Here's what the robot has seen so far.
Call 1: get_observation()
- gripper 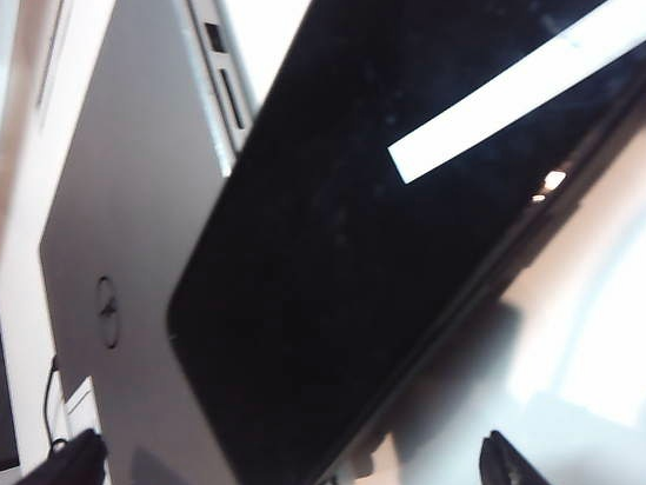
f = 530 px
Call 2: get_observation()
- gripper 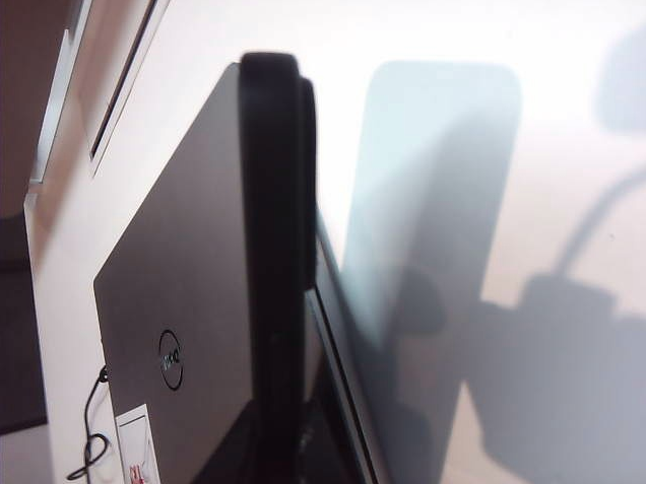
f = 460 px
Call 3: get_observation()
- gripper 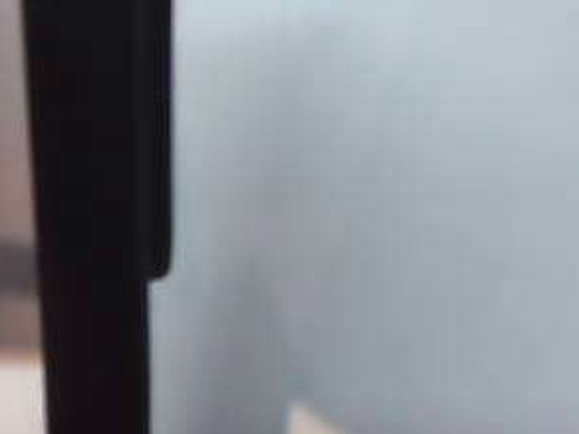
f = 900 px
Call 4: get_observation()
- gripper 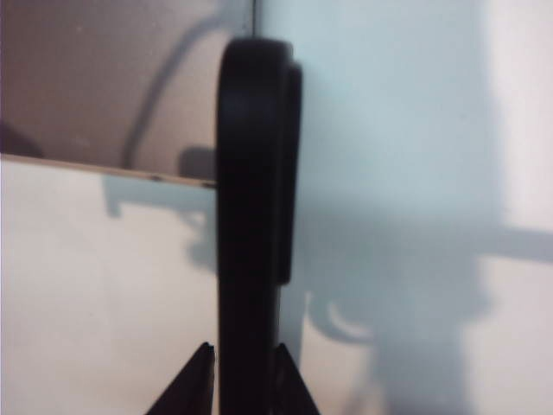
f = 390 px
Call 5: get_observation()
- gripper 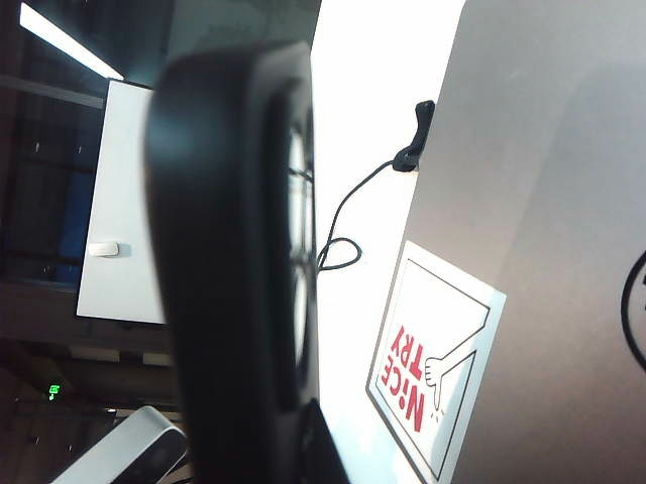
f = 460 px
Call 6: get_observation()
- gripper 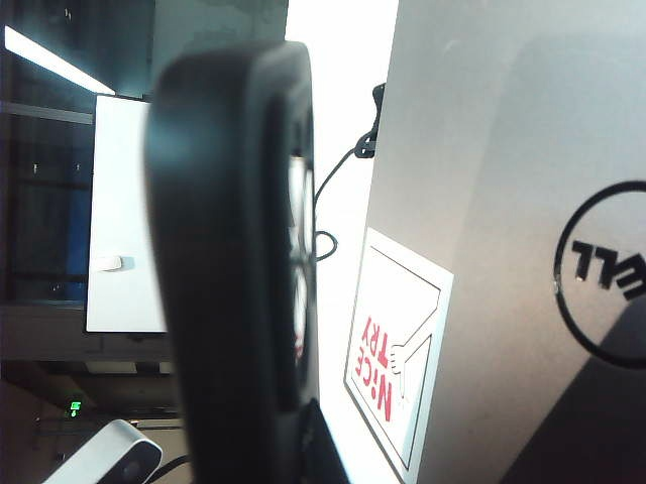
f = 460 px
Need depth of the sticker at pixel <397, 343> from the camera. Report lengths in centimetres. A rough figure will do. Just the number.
20

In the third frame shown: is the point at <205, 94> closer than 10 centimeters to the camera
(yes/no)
no

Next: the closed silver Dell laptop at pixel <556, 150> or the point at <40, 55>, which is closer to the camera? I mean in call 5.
closed silver Dell laptop at pixel <556, 150>

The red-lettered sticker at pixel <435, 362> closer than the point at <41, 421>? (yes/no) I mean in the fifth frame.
yes

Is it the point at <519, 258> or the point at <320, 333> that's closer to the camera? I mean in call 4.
point at <519, 258>

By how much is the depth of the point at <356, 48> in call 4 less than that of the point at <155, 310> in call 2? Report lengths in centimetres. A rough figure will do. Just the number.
21

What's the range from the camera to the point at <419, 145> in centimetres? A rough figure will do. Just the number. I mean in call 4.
13

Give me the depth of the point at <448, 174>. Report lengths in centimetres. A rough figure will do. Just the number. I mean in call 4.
13

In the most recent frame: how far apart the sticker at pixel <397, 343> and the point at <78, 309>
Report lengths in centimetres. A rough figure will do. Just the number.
293

